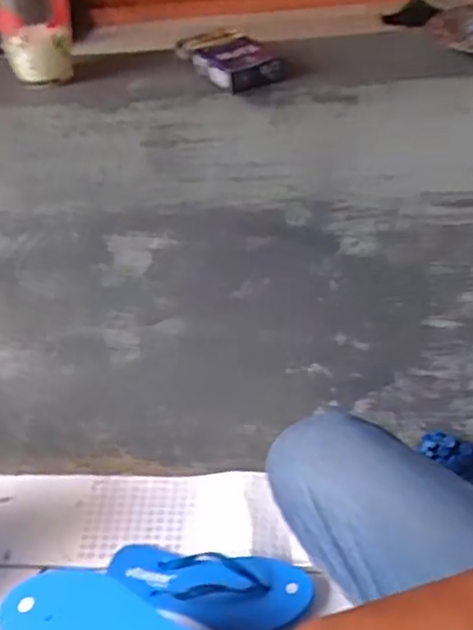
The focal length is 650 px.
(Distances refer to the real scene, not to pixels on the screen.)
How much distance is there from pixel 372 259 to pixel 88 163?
11.04 inches

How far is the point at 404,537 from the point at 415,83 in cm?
35.2

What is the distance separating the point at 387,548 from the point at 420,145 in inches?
12.99

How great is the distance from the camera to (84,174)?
1.975 feet

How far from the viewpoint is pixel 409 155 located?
1.858 ft

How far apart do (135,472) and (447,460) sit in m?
0.405

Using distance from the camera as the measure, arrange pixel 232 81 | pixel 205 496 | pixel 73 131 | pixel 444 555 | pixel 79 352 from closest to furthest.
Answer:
pixel 444 555 → pixel 232 81 → pixel 73 131 → pixel 79 352 → pixel 205 496

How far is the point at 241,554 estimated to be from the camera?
0.771 m

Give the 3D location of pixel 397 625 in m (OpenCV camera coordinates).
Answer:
(0.076, 0.147, 0.304)

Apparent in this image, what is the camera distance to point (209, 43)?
1.811 feet

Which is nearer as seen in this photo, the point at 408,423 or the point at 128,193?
the point at 128,193

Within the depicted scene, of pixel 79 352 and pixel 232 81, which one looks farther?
pixel 79 352

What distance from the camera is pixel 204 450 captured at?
835 millimetres

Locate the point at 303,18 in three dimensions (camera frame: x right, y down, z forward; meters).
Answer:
(0.184, -0.816, 1.847)

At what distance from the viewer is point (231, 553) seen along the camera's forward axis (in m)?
0.774

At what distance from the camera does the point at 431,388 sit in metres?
0.737

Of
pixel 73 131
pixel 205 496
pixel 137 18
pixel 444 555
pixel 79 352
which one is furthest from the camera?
pixel 137 18

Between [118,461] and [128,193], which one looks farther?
[118,461]

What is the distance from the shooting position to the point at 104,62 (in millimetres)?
603

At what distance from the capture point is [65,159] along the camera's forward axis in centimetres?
59.5

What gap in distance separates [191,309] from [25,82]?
267mm

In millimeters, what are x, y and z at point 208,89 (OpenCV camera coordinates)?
(-23, -184, 542)

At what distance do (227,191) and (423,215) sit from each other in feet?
0.582
